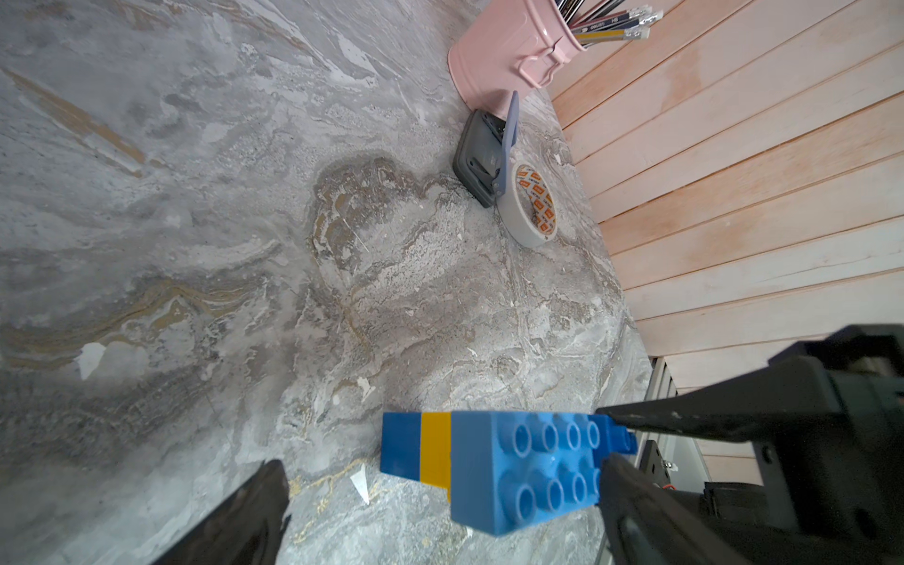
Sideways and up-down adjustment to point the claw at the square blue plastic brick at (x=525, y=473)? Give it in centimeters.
Aligning the claw with the square blue plastic brick at (x=525, y=473) in the end effector's frame takes 2.6 cm right and 0.6 cm down.
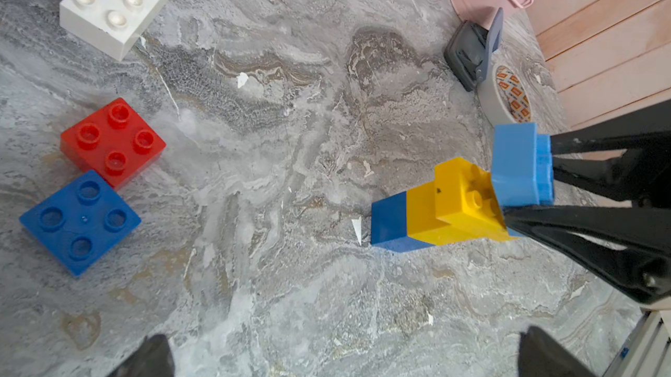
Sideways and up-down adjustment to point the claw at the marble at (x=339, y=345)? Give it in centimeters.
Aligning the claw with the marble at (x=339, y=345) in the end effector's frame takes 0.4 cm left and 12.0 cm down.
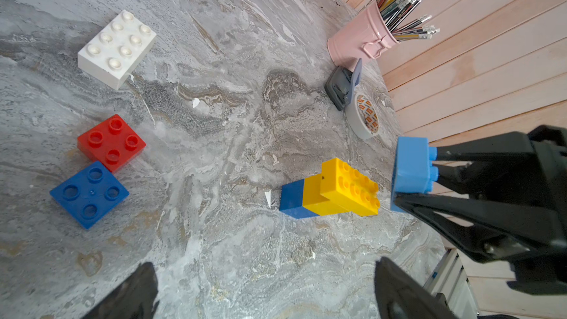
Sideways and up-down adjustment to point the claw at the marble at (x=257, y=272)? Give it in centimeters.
Aligning the claw with the marble at (x=257, y=272) in the end effector's frame takes 0.9 cm left and 12.3 cm down.
